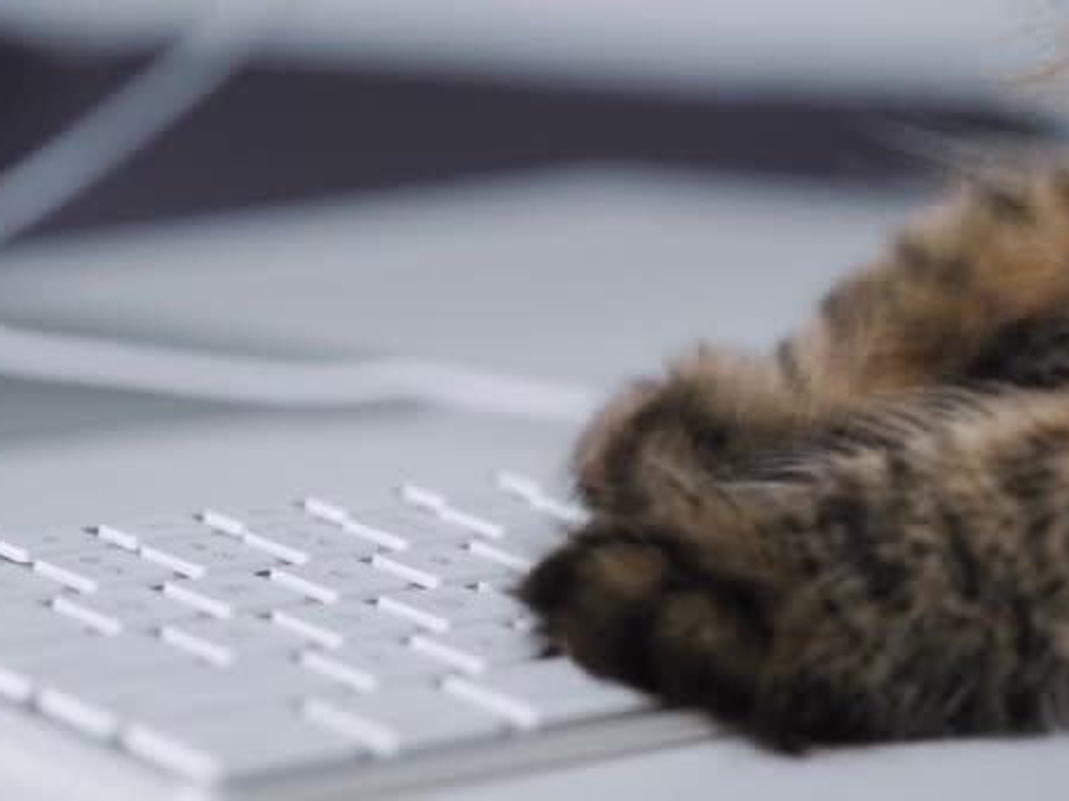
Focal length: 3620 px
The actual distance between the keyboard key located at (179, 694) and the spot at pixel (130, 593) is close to 46 millimeters.
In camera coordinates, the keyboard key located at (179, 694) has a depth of 403 millimeters.
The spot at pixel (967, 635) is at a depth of 409 millimeters.
